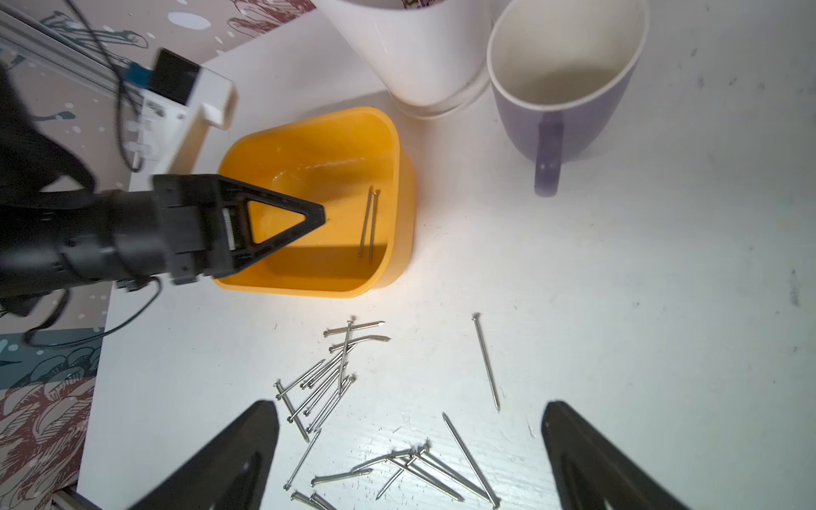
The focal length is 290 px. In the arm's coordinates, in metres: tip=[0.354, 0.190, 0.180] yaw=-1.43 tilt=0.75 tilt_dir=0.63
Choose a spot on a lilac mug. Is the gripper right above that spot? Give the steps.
Lilac mug: pixel (565, 48)
Spot straight below the gripper: (489, 349)
Error right in the image ≈ 0.071 m
Error up in the image ≈ 0.208 m
Image right, in the arm's axes = (cos(yaw), sin(yaw)) = (cos(-1.43), sin(-1.43)) = (0.140, -0.990)
Image up, in the arm's axes = (-sin(yaw), cos(yaw)) = (0.990, 0.140)
Move = error right × image right + error up × image up = 0.071 × (0.140, -0.990) + 0.208 × (0.990, 0.140) = (0.216, -0.041) m
Goal = tip + move = (0.354, 0.190) + (0.216, -0.041) = (0.570, 0.149) m
Distance to move = √(0.216² + (-0.041)²) = 0.220 m
Lined up (within 0.02 m)? 0.220 ≥ 0.02, so no
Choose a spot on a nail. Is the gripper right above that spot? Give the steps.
Nail: pixel (287, 485)
Spot straight below the gripper: (489, 349)
Error right in the image ≈ -0.219 m
Error up in the image ≈ -0.147 m
Image right, in the arm's axes = (cos(yaw), sin(yaw)) = (cos(-1.43), sin(-1.43)) = (0.140, -0.990)
Image up, in the arm's axes = (-sin(yaw), cos(yaw)) = (0.990, 0.140)
Move = error right × image right + error up × image up = -0.219 × (0.140, -0.990) + (-0.147) × (0.990, 0.140) = (-0.176, 0.196) m
Goal = tip + move = (0.354, 0.190) + (-0.176, 0.196) = (0.178, 0.386) m
Distance to move = √((-0.176)² + 0.196²) = 0.263 m
Lined up (within 0.02 m)? 0.263 ≥ 0.02, so no
